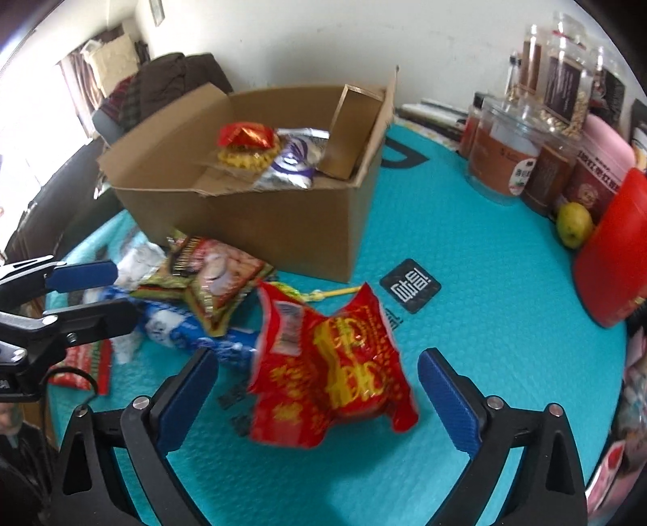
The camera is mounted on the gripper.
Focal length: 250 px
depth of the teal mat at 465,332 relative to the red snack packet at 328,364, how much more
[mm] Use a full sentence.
Taking the red snack packet at 328,364 as the reference, the teal mat at 465,332 is farther away by 29 mm.
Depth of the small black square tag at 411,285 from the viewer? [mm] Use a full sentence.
The camera depth at the small black square tag at 411,285 is 182 mm.
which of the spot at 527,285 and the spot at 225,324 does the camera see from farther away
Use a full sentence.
Between the spot at 527,285 and the spot at 225,324, the more distant from the lens is the spot at 527,285.
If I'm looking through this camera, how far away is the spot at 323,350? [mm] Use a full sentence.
The range from the camera to the spot at 323,350 is 132 mm.
